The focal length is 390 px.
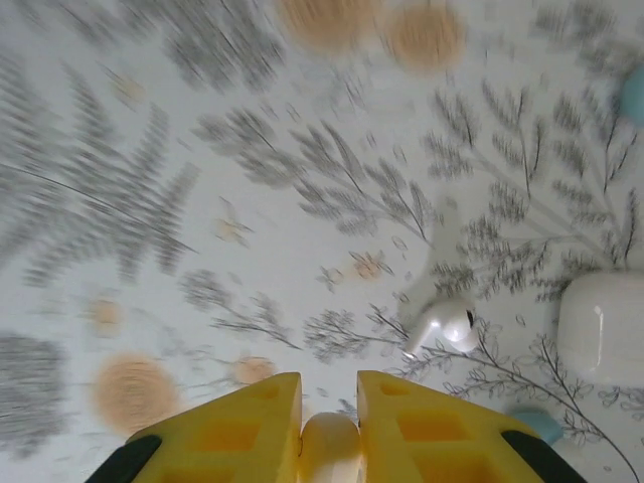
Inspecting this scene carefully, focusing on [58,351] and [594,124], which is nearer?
[594,124]

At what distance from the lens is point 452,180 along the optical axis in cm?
16.3

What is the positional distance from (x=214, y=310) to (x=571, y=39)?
0.610ft

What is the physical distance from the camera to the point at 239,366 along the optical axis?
0.578 ft

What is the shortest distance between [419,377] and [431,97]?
0.392ft

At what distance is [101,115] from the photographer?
0.560ft

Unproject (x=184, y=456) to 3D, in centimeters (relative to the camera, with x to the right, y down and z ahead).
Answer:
(-2.1, 3.2, 5.8)

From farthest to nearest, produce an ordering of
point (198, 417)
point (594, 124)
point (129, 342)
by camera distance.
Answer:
point (129, 342)
point (594, 124)
point (198, 417)

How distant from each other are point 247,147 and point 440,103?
83 mm

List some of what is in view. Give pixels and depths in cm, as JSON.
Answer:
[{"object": "white case", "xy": [602, 327], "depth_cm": 15.2}, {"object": "flowered table", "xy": [151, 201], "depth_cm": 17.2}, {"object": "small pale earbud", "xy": [330, 448], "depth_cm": 7.9}]

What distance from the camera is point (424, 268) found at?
16.7 cm

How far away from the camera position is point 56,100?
171 millimetres

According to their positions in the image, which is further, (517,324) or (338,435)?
(517,324)

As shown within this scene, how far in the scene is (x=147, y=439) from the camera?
6.2 cm

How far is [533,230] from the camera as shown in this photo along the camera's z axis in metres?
0.16

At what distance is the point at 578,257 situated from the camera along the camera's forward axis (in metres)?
0.16

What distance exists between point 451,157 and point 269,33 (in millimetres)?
92

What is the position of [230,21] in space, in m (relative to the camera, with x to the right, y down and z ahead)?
(-0.039, -0.092, 0.164)
